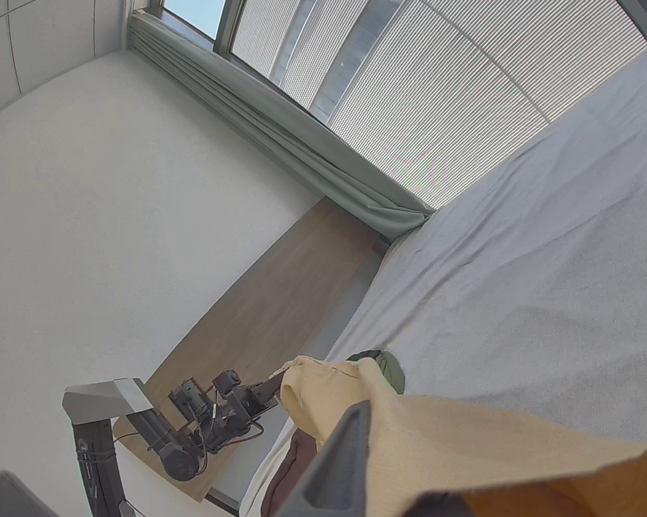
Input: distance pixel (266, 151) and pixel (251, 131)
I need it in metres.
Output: 0.16
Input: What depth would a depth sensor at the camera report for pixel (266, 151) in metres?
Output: 1.58
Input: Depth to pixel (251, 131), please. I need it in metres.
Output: 1.45
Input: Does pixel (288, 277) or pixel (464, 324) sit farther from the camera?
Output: pixel (288, 277)
